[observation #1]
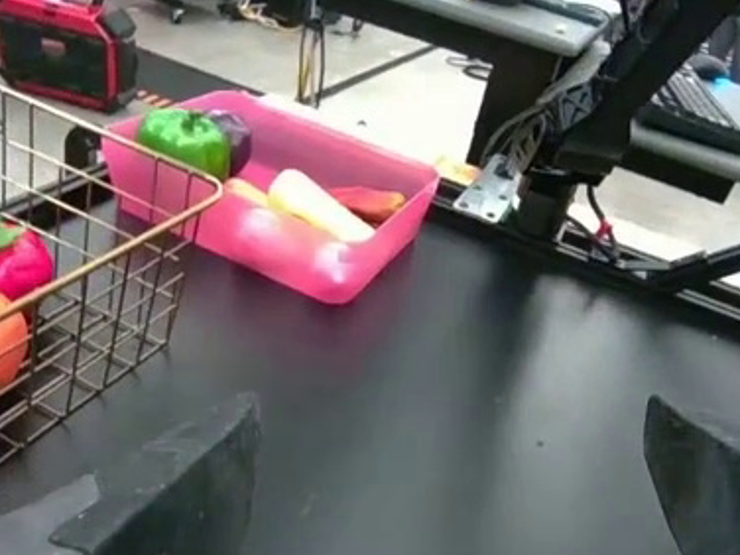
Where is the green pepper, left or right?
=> left
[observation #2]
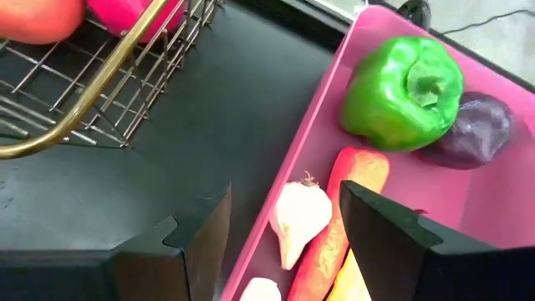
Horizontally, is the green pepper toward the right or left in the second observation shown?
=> right
